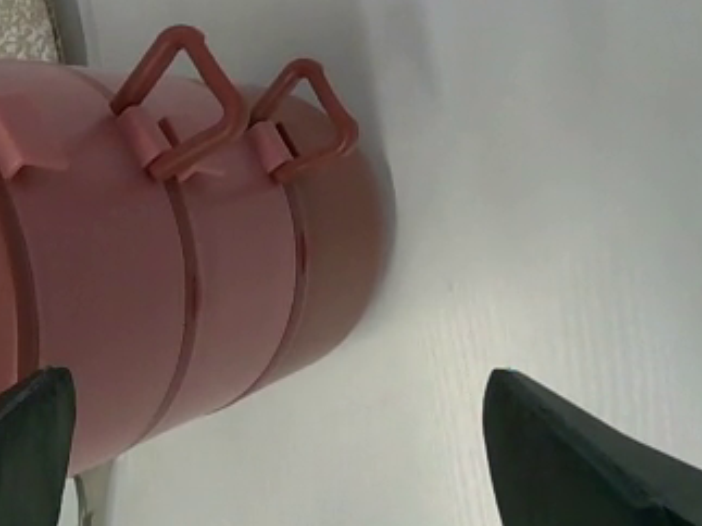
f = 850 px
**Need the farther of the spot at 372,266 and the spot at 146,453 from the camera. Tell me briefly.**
The spot at 146,453, I'd say.

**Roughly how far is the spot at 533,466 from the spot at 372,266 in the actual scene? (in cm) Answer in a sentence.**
That's roughly 26.8 centimeters.

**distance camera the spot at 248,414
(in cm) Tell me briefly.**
Approximately 46.1 centimeters.

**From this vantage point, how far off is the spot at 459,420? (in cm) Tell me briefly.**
40.5 centimeters, roughly.

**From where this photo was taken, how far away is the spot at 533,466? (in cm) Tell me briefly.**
Maybe 12.4 centimeters.

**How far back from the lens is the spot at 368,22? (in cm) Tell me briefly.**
Around 40.1 centimeters.

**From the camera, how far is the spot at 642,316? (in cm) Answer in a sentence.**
The spot at 642,316 sits about 36.2 centimeters away.

